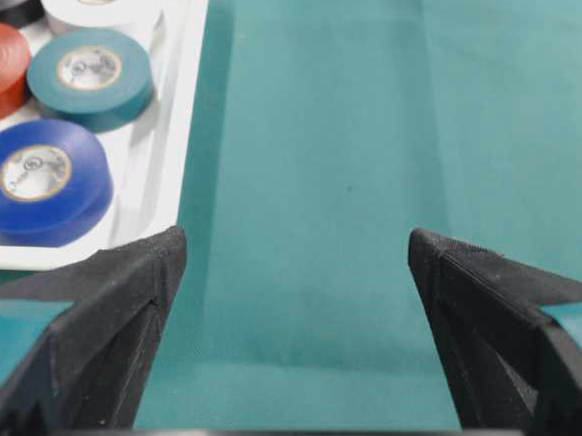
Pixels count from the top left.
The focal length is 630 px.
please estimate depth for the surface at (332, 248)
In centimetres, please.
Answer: 34.1 centimetres
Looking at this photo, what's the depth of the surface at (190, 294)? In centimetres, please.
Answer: 32.1 centimetres
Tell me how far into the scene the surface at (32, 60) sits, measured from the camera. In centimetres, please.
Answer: 37.9 centimetres
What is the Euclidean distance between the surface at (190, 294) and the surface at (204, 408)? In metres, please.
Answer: 0.059 metres
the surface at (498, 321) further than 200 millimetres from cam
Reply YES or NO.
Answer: NO
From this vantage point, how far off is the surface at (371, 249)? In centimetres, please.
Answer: 34.2 centimetres
